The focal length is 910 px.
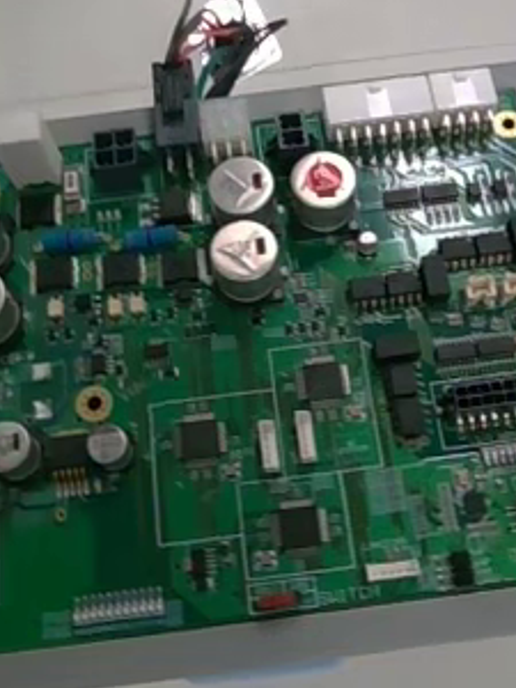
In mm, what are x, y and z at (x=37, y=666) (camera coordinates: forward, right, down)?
(220, -52, 76)

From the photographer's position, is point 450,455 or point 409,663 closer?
point 450,455

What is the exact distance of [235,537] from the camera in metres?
0.228

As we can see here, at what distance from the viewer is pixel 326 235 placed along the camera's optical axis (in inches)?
10.07

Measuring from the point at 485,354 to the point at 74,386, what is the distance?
0.109 meters

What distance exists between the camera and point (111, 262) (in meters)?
0.254

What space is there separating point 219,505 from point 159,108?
0.375 feet

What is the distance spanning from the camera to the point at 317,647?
218 mm

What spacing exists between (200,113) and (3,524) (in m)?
0.127

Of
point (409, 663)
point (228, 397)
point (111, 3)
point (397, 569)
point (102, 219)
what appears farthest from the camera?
point (111, 3)

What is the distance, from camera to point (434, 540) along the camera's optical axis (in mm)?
224

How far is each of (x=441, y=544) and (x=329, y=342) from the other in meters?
0.059

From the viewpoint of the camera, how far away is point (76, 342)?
0.816ft

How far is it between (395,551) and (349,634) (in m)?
0.022

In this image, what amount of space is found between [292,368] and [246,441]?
0.076ft

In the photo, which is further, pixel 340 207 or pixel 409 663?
pixel 409 663

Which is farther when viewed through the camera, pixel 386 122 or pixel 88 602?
pixel 386 122

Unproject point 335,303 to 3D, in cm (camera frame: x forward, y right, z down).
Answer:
(24.8, 2.1, -1.1)

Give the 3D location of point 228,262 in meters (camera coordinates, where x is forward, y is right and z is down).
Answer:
(0.237, -0.008, -0.022)

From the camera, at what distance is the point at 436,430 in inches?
9.21

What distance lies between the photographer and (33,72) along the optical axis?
45.3 cm

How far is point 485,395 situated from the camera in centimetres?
22.7

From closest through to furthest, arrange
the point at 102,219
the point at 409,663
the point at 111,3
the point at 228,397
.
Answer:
the point at 228,397 → the point at 102,219 → the point at 409,663 → the point at 111,3
